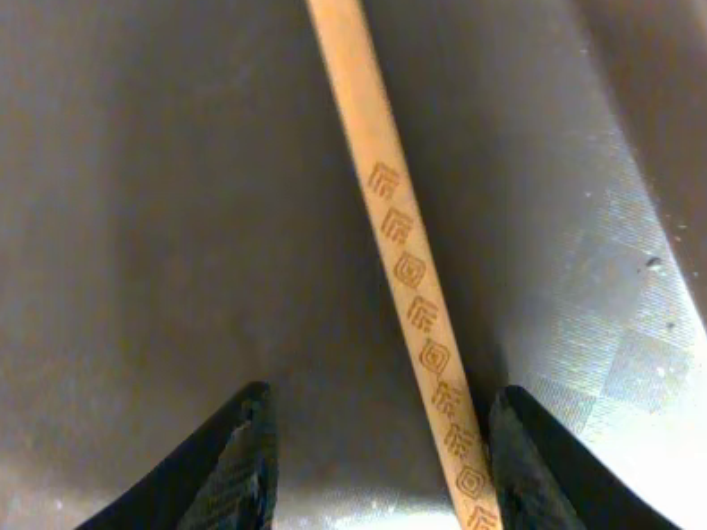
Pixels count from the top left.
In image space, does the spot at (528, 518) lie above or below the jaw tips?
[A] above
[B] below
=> B
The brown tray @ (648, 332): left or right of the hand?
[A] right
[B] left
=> A
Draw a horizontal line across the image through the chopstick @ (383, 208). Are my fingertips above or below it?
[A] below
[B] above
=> A
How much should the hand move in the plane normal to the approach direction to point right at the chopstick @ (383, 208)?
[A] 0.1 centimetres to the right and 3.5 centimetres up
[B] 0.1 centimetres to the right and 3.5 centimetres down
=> A
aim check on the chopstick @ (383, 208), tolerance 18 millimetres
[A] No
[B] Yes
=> A
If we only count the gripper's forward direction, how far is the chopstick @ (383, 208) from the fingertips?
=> 0.5 centimetres
